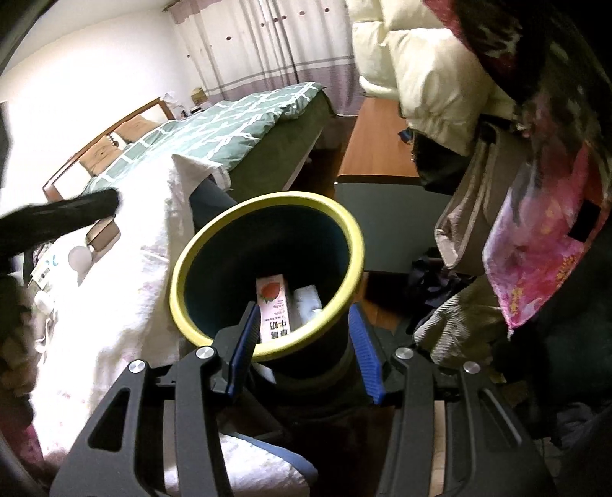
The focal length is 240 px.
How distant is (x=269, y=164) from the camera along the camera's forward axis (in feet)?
3.615

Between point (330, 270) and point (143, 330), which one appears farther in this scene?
point (330, 270)

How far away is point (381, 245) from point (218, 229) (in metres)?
0.504

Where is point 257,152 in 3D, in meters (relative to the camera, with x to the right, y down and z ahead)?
(-0.214, -0.452, 1.013)

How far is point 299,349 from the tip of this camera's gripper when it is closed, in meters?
0.072

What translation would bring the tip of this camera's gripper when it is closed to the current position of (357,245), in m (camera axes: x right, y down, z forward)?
(0.054, -0.041, 0.105)

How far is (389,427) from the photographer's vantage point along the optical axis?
1.879 feet

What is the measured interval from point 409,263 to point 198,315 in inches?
25.19

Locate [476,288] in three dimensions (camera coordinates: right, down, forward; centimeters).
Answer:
(22.6, 5.1, 24.6)

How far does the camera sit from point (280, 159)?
47.01 inches

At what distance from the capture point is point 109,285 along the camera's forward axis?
0.215 metres

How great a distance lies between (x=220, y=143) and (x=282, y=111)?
1.489 ft

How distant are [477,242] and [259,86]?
3.227 metres

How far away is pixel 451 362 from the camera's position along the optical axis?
34.3cm

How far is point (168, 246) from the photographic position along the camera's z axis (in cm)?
28.1

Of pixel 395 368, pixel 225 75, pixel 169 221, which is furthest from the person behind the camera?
pixel 225 75

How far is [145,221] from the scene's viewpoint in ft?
0.943

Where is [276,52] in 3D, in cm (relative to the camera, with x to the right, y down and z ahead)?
(-33.0, -241.4, 209.9)

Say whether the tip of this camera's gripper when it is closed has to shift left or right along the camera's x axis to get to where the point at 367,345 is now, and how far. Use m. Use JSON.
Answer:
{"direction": "right", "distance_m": 0.024}

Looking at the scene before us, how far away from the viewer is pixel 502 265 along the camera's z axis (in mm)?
148

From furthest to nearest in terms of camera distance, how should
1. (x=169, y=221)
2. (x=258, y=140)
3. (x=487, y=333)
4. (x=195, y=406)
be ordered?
1. (x=258, y=140)
2. (x=169, y=221)
3. (x=487, y=333)
4. (x=195, y=406)

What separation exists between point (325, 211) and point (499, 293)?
225 millimetres

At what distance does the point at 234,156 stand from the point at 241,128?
10.31 inches

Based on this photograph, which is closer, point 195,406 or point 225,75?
point 195,406

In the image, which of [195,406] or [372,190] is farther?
[372,190]

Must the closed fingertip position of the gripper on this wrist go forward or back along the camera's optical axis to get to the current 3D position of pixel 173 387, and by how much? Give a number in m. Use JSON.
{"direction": "back", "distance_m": 0.068}

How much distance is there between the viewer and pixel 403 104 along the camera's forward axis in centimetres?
20.9
